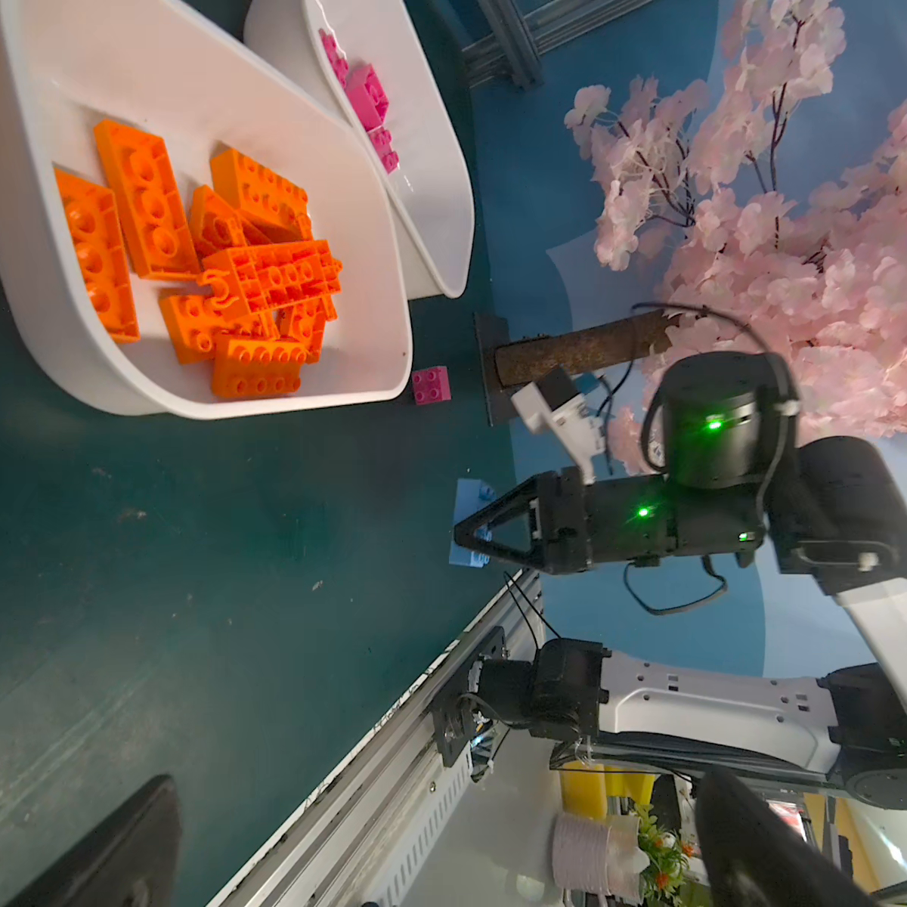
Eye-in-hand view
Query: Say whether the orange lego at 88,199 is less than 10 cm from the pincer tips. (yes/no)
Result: No.
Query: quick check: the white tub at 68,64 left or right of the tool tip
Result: Left.
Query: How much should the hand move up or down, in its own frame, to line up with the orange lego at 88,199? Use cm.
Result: 9.8 cm up.
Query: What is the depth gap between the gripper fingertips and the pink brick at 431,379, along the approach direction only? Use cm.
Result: 43.9 cm.
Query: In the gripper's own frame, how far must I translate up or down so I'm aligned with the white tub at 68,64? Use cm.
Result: 14.6 cm up.
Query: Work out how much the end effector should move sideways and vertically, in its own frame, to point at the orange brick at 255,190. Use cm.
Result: 10.5 cm to the left, 10.6 cm up.
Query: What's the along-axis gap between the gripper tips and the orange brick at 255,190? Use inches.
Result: 11.1 in.
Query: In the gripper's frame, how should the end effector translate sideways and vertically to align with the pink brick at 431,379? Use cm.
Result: 0.4 cm to the left, 4.0 cm down.
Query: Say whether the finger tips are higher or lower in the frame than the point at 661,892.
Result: Higher.
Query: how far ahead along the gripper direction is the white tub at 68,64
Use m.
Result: 0.214 m.
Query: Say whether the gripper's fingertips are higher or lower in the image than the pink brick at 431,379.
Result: Lower.
